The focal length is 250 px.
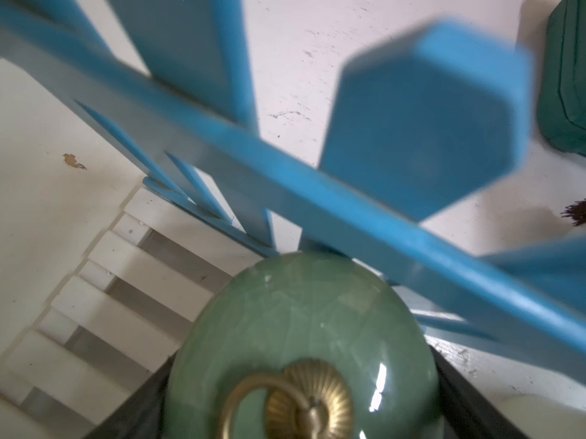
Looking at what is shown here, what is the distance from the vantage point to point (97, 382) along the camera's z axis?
143mm

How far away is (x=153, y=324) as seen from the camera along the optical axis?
15.2 cm

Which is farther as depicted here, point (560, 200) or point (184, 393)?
point (560, 200)

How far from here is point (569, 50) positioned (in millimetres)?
214

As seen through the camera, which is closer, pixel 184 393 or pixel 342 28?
pixel 184 393

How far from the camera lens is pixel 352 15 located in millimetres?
251

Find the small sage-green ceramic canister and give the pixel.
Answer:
(299, 323)

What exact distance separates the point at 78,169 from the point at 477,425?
0.844 feet

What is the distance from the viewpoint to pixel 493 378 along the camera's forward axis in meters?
0.17

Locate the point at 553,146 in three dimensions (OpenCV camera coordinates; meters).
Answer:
(0.254, -0.067, 0.223)

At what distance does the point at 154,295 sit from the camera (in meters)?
0.16

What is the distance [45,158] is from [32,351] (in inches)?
4.96

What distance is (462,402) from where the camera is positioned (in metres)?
0.07

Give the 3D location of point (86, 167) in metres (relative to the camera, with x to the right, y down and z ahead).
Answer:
(-0.153, -0.036, 0.192)

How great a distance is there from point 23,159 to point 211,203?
0.524 feet

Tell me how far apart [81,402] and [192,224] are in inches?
4.15

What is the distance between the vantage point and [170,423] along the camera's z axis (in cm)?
6.5

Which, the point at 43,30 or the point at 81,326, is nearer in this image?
the point at 43,30
